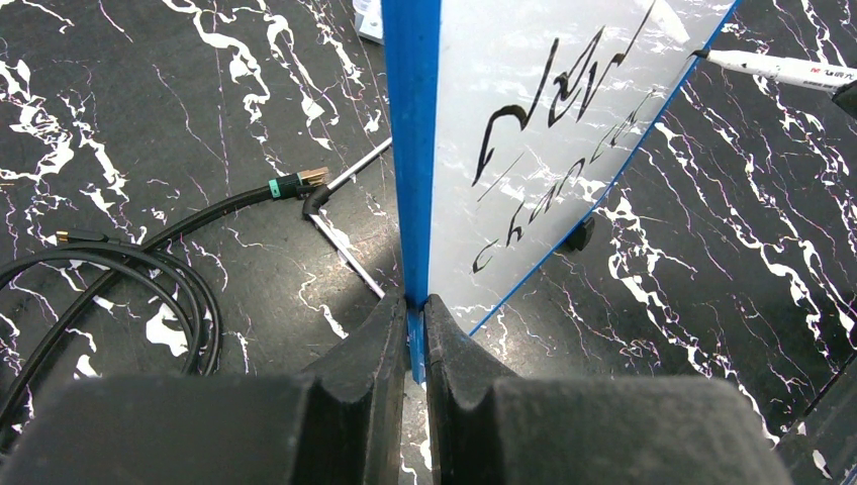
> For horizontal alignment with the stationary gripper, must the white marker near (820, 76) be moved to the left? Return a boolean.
True
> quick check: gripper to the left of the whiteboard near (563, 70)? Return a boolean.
True
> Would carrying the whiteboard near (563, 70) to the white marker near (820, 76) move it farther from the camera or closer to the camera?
Farther.
